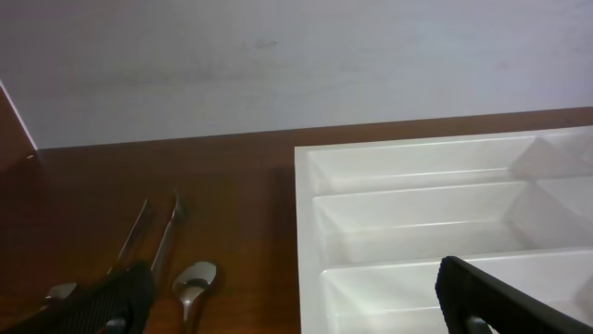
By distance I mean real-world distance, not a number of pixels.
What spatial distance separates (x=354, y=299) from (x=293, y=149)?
331mm

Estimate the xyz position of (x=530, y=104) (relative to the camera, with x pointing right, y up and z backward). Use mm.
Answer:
(484, 132, -619)

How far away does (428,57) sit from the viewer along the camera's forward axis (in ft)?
1.878

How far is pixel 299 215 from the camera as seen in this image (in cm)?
30.3

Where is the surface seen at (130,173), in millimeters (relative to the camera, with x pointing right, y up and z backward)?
(-291, -9, -518)

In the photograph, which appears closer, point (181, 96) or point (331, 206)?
point (331, 206)

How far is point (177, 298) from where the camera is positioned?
290mm

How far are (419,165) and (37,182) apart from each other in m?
0.632

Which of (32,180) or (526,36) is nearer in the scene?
(32,180)

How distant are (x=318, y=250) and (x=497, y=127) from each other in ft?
1.636

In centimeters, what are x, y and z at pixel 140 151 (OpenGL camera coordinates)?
(-31.1, 3.2, -59.1)

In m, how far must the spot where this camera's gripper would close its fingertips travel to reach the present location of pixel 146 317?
0.048

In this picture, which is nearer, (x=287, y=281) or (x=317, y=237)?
(x=317, y=237)

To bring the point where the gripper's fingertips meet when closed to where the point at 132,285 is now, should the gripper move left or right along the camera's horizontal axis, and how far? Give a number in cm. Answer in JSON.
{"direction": "left", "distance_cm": 4.5}

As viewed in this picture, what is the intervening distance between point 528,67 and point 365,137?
353mm

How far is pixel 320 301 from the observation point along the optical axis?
0.211 m

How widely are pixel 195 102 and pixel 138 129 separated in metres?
0.137

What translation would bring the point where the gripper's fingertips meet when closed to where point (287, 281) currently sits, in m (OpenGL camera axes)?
(-0.009, -0.080, -0.205)

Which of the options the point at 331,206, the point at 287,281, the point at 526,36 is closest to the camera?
the point at 287,281

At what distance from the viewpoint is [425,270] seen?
24.3 centimetres

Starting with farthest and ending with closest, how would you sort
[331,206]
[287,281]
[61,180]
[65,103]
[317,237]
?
[65,103], [61,180], [331,206], [287,281], [317,237]

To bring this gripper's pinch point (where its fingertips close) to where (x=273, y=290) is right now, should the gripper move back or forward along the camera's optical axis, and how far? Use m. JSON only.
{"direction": "forward", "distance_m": 0.196}

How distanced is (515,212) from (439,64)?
0.346 meters

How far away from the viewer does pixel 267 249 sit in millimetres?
340

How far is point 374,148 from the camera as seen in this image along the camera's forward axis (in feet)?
1.410

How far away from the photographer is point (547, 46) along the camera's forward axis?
1.854 feet

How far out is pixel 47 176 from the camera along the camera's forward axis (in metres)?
0.527
